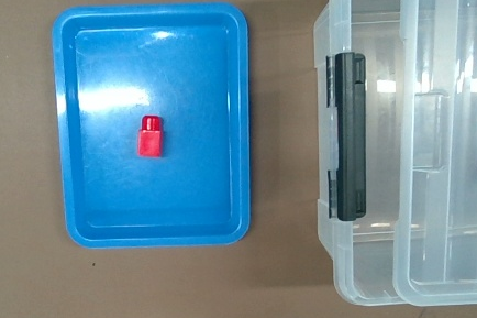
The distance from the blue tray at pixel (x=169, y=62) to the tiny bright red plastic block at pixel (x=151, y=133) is 10.7 cm.
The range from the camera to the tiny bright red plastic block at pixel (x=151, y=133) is 58.8 cm.
